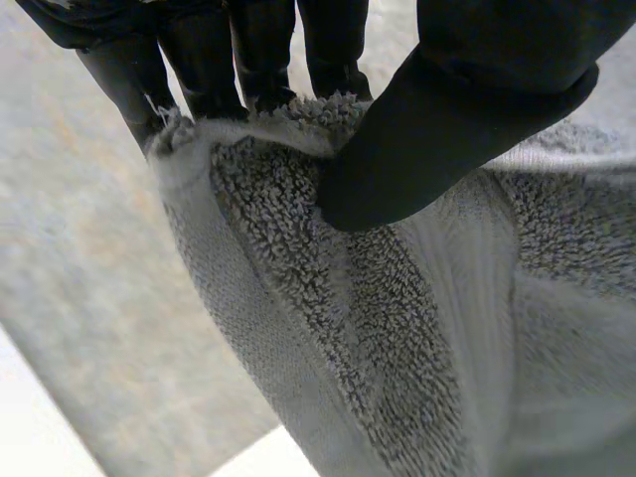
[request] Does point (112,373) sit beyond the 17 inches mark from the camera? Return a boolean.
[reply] true
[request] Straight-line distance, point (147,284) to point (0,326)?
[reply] roughly 8.3 inches
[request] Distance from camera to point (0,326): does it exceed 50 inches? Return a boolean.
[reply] false
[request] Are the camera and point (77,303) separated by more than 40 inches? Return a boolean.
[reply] false
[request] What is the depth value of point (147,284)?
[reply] Its depth is about 24.5 inches.
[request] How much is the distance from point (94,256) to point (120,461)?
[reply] Close to 12.8 inches.
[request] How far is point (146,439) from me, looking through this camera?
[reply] Roughly 24.4 inches.
